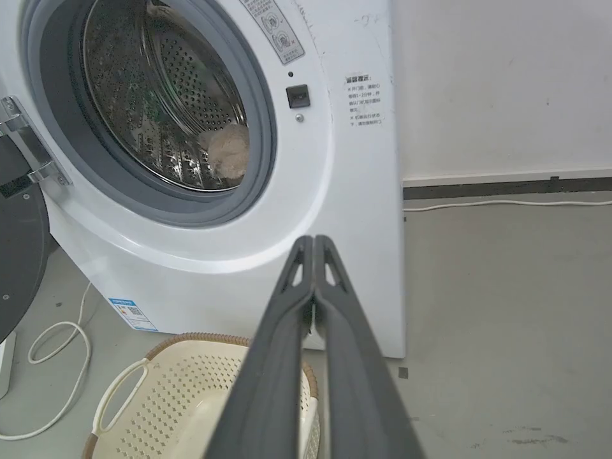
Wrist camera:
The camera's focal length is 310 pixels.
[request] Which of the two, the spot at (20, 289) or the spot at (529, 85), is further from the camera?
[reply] spot at (529, 85)
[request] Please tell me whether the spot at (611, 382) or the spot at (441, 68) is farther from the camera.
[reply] spot at (441, 68)
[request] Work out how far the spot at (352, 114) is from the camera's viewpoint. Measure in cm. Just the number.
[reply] 30.0
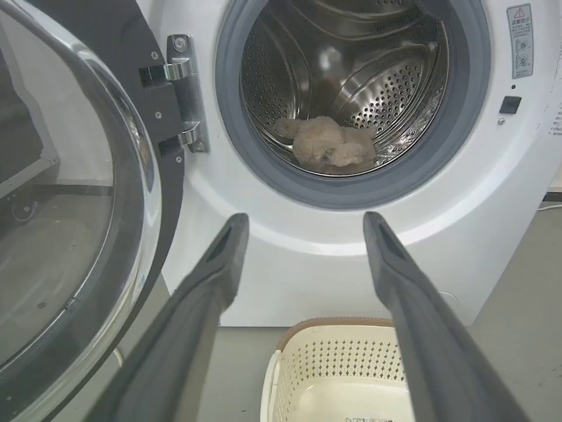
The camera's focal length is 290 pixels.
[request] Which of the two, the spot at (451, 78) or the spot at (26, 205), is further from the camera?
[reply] spot at (451, 78)
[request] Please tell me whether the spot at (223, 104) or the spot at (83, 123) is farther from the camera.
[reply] spot at (223, 104)
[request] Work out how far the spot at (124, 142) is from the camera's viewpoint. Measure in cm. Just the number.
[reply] 21.9
